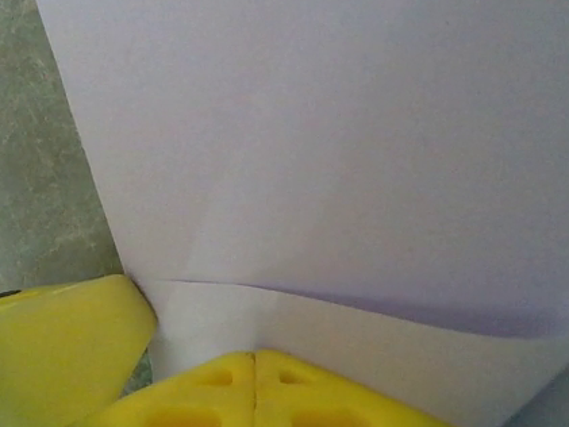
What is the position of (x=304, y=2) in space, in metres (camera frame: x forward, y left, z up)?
(0.064, -0.003, 0.026)

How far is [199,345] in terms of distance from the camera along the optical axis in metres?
0.106

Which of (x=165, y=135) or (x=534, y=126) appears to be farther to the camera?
(x=165, y=135)

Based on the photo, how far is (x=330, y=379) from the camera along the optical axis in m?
0.081

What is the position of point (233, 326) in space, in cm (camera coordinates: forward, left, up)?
(9.7, 0.9, -2.0)

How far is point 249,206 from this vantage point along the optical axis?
0.084m

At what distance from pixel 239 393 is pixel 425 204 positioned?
37mm

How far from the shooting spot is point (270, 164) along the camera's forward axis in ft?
0.255

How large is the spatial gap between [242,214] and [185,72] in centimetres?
2.5

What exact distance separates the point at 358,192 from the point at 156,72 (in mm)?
42

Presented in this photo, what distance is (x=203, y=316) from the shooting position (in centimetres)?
10.2

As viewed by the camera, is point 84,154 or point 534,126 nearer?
point 534,126

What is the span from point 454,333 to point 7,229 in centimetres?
14.3

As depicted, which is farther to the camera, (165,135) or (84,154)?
(84,154)

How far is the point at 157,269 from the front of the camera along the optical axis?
10.9cm

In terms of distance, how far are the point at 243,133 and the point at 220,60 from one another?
0.011 m

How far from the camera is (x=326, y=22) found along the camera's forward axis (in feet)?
0.208

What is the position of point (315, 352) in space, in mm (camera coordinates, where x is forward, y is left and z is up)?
(85, -5, -22)

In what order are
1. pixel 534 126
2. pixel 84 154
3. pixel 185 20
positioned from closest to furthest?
pixel 534 126 < pixel 185 20 < pixel 84 154

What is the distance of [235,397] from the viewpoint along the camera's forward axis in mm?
75

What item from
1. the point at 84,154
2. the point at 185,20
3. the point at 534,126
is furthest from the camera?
the point at 84,154

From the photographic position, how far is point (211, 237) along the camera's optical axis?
0.093 m

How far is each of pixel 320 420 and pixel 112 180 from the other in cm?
6.5
